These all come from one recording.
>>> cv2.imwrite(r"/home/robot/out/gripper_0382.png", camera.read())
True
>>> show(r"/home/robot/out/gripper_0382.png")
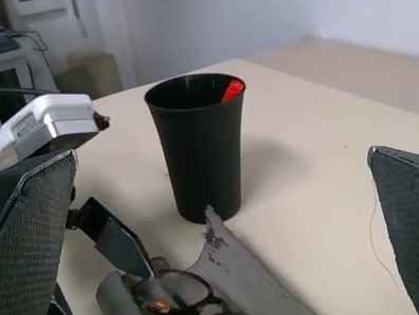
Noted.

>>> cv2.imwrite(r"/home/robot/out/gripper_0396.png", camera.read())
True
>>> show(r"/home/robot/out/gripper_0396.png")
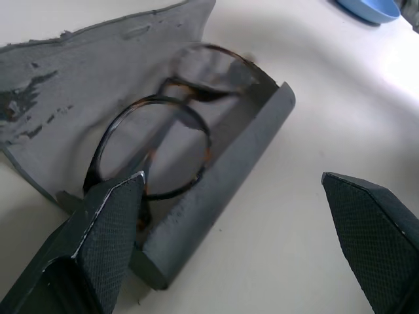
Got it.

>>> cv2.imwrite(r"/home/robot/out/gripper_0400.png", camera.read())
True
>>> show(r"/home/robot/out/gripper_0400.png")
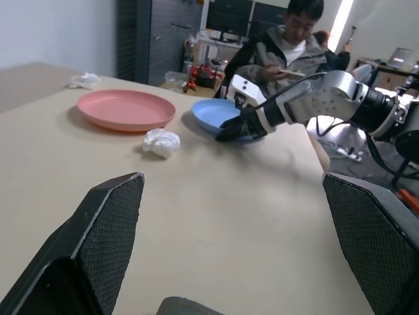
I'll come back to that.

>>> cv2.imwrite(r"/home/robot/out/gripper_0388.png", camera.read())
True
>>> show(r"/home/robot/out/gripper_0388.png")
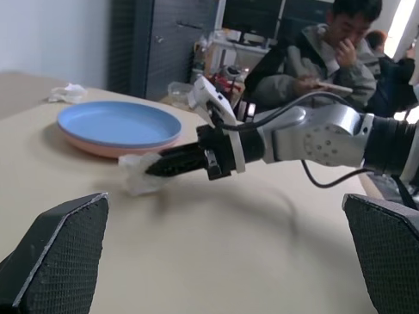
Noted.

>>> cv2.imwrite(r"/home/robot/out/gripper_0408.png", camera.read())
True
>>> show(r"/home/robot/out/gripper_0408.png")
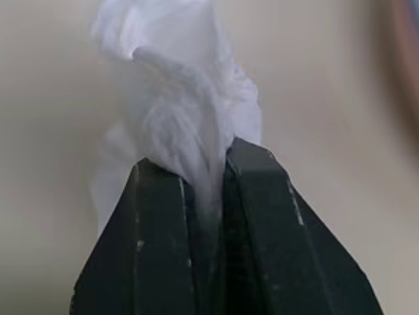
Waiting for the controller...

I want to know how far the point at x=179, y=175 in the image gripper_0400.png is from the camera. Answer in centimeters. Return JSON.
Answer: {"value_cm": 38}
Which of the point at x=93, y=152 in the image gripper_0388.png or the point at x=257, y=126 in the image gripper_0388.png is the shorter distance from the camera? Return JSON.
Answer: {"value": "point at x=257, y=126 in the image gripper_0388.png"}
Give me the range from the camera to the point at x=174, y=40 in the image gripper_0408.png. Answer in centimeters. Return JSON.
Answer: {"value_cm": 10}
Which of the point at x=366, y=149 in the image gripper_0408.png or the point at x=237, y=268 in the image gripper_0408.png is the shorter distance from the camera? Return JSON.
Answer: {"value": "point at x=237, y=268 in the image gripper_0408.png"}
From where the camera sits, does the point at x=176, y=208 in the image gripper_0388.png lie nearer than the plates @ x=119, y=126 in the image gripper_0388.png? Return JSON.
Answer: {"value": true}
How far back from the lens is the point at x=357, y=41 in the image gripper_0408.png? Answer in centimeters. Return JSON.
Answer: {"value_cm": 18}
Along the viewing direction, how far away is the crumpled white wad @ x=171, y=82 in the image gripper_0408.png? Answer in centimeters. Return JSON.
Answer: {"value_cm": 8}
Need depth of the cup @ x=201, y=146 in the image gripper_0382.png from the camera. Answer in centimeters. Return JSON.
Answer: {"value_cm": 32}
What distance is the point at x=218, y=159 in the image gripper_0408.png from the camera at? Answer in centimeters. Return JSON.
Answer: {"value_cm": 8}
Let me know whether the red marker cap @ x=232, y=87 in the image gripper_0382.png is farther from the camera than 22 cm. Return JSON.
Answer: {"value": true}
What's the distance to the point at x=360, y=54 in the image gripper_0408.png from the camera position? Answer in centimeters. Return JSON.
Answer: {"value_cm": 18}
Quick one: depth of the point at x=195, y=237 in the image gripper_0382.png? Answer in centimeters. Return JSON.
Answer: {"value_cm": 35}
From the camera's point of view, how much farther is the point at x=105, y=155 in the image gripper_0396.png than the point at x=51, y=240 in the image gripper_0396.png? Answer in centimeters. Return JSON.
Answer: {"value_cm": 6}
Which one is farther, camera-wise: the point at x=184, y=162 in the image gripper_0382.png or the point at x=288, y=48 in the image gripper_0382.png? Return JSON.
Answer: {"value": "point at x=288, y=48 in the image gripper_0382.png"}
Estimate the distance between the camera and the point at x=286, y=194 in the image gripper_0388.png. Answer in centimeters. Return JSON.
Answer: {"value_cm": 48}
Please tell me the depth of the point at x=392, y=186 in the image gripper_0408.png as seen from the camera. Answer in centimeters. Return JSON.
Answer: {"value_cm": 15}
